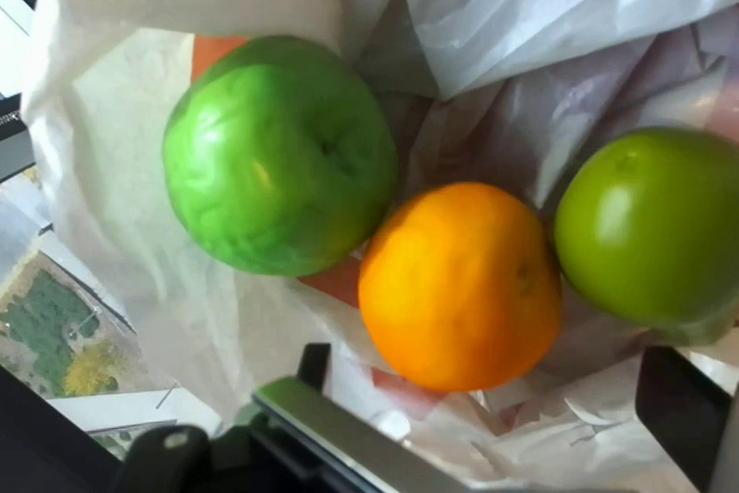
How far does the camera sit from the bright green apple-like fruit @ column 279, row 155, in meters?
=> 0.152 m
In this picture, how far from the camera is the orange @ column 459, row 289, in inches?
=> 6.5 in
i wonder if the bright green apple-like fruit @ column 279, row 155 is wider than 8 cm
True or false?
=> False
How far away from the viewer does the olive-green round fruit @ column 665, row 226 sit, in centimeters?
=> 15.5 cm
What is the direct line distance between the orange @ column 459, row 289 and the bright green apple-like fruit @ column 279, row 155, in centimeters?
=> 6.2 cm
